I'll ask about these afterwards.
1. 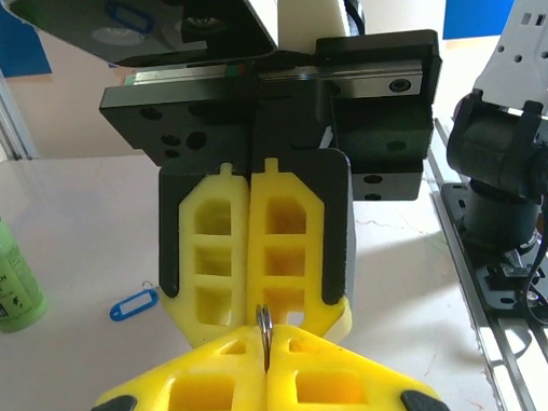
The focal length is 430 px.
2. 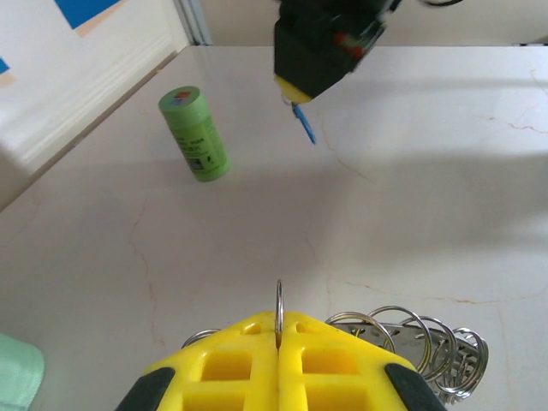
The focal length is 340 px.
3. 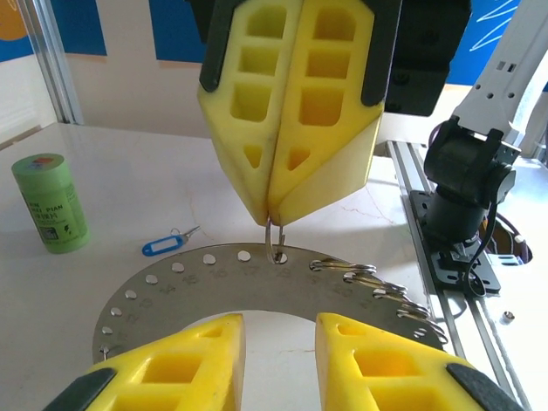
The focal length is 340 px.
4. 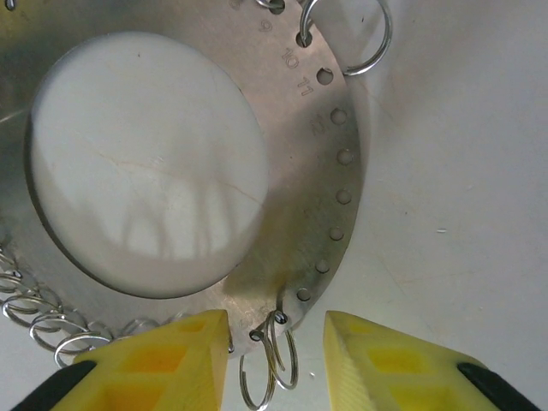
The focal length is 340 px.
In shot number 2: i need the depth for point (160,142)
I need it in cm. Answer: 51.2 centimeters.
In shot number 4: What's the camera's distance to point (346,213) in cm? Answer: 10.0 centimeters.
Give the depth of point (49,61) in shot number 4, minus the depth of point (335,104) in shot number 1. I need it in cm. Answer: -2.5 centimeters.
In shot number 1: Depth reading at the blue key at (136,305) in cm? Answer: 41.1 centimeters.
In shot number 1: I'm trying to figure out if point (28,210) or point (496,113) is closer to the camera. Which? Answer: Point (496,113).
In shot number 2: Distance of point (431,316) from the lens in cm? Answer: 26.7 centimeters.
